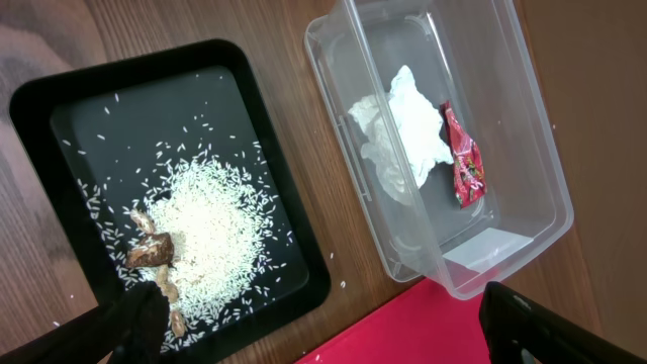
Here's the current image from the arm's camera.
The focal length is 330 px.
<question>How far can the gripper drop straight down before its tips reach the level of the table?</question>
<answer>10.1 inches</answer>
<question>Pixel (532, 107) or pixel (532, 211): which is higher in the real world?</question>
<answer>pixel (532, 107)</answer>
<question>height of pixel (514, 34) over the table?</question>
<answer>3.8 inches</answer>
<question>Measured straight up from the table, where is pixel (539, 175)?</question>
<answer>3.4 inches</answer>
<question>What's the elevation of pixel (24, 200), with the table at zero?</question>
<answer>0.0 inches</answer>
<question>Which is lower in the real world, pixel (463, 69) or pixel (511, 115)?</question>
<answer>pixel (463, 69)</answer>
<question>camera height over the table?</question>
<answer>13.7 inches</answer>
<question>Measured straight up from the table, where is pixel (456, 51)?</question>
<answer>0.6 inches</answer>
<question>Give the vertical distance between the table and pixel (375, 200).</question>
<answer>0.0 inches</answer>
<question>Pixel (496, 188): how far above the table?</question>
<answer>0.8 inches</answer>
